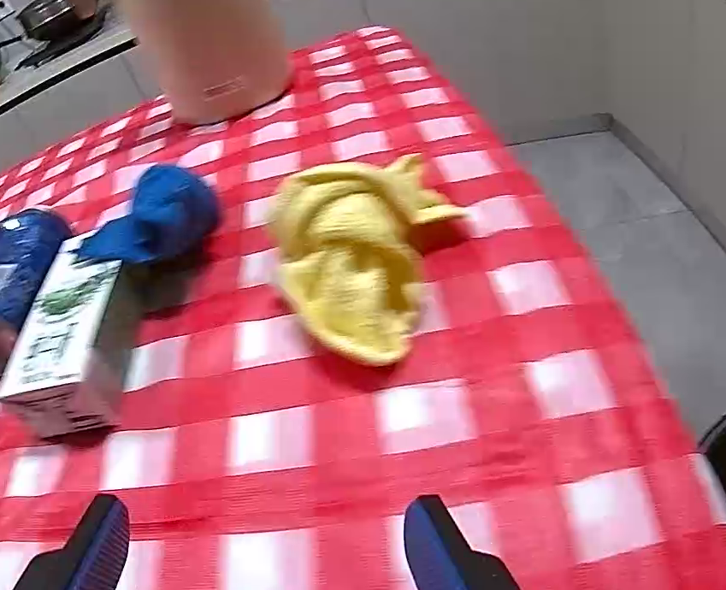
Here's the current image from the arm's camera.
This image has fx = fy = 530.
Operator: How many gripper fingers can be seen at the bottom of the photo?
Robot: Two gripper fingers can be seen.
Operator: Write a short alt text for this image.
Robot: Crumpled cloths and a carton on a checked tablecloth, seen from above a gripper.
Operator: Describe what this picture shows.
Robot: A gripper reaches over a table with a red and white checked cloth, where a crumpled yellow cloth, a bunched blue cloth, a white carton, a dark blue object and a pinkish cylindrical object are sitting.
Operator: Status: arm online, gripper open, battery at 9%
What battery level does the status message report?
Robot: The battery is at 9%.
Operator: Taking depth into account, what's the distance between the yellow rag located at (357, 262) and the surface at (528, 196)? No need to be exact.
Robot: 0.13 m
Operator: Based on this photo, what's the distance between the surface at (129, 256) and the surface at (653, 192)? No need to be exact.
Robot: 1.81 m
